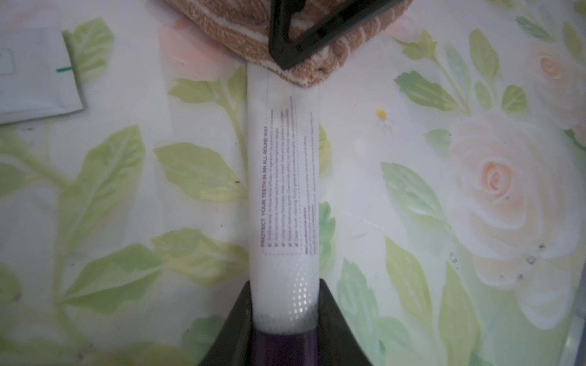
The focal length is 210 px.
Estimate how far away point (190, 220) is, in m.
0.099
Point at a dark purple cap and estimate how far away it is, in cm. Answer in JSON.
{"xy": [291, 349], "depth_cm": 7.1}
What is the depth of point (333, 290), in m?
0.104
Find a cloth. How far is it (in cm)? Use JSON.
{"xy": [235, 22], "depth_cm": 12.1}
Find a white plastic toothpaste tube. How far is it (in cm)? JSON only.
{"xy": [283, 105], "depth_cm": 11.6}
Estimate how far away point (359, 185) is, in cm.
12.3
